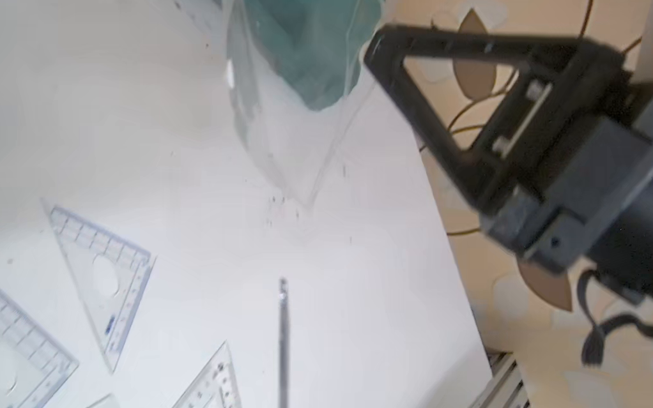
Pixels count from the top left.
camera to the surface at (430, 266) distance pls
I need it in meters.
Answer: Estimated at 0.561 meters.
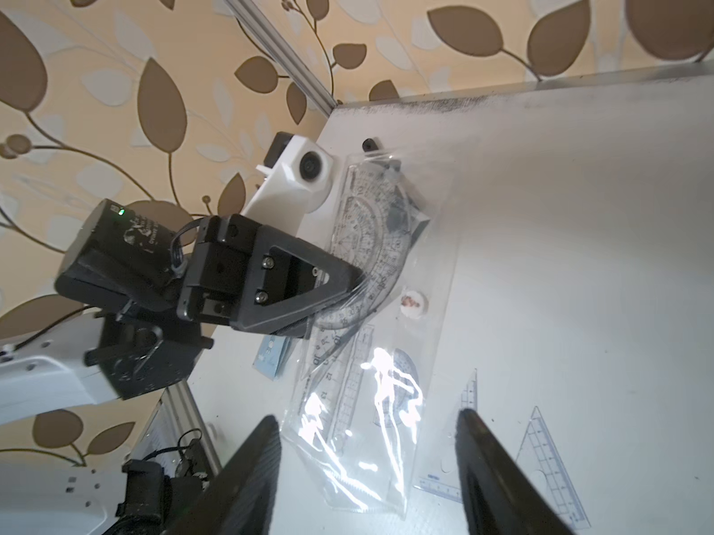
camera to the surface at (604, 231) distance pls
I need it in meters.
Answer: Estimated at 0.296 meters.
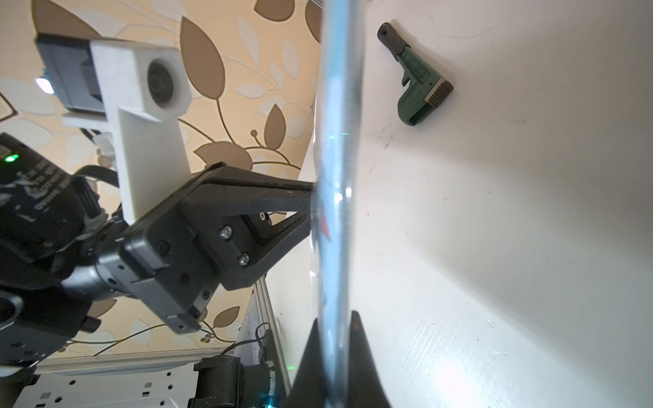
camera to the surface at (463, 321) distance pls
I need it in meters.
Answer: Estimated at 0.192 meters.
